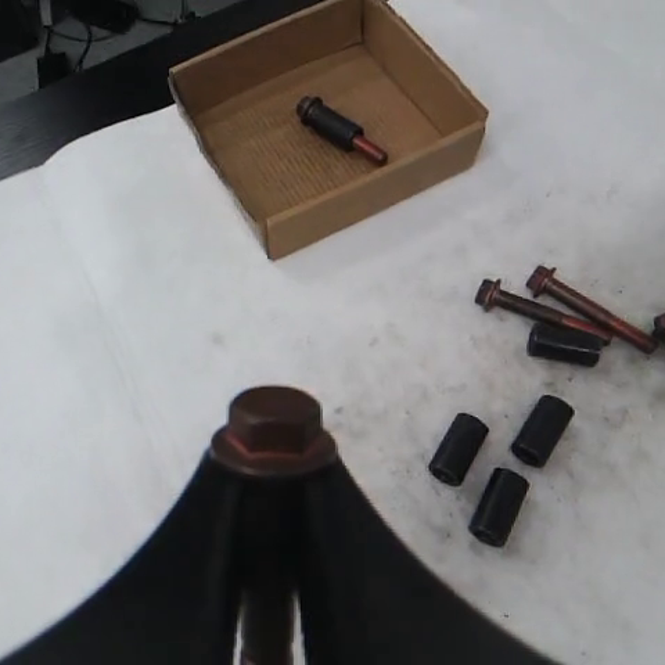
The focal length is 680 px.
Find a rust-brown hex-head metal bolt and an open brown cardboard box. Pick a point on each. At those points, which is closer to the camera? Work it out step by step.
Rust-brown hex-head metal bolt: pixel (275, 420), depth ~ 10.7 cm
Open brown cardboard box: pixel (383, 189), depth ~ 41.8 cm
Comparison: 10.7 < 41.8
Answer: rust-brown hex-head metal bolt
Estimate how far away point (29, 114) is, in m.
0.53
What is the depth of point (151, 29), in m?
1.66
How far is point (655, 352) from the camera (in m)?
0.37
